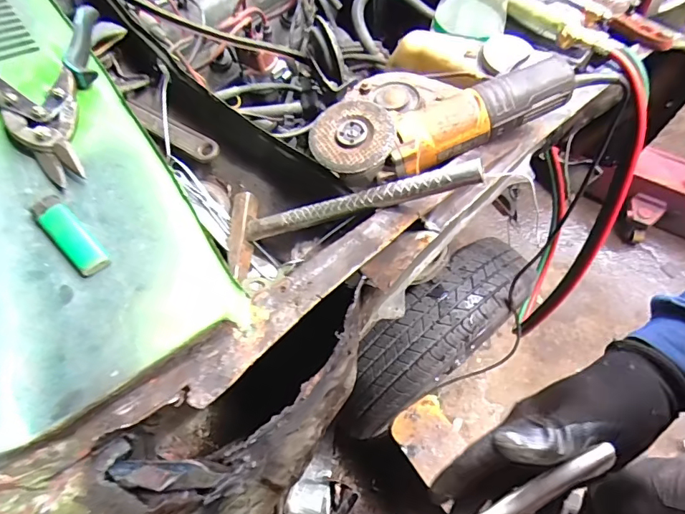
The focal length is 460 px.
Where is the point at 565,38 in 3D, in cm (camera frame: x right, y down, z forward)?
(31.9, -31.2, 65.7)

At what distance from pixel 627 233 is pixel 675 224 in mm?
184

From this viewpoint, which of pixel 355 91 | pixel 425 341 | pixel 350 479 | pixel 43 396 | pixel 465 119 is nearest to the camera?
pixel 43 396

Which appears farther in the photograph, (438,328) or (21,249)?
(438,328)

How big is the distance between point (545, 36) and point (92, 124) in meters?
0.683

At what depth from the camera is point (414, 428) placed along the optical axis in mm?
1050

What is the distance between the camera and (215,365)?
358mm

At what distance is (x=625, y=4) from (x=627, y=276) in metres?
1.055

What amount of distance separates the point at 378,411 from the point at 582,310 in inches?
38.91

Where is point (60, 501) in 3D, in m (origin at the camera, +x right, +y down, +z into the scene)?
(-0.184, 0.160, 0.301)

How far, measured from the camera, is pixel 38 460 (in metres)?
0.303

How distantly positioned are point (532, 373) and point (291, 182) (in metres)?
1.166

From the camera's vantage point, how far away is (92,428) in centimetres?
32.5

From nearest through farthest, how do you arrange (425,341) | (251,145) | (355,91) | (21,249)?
(21,249)
(251,145)
(355,91)
(425,341)

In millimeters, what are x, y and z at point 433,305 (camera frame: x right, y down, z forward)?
(164, 87, 824)

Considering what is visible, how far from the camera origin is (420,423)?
3.459 feet

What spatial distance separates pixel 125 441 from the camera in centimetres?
32.7

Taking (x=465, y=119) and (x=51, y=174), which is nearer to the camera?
(x=51, y=174)

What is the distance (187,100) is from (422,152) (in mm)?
302

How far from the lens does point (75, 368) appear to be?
317 millimetres

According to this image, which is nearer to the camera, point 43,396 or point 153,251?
point 43,396

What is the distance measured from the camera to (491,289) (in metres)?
0.839

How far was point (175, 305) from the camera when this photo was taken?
0.354 meters
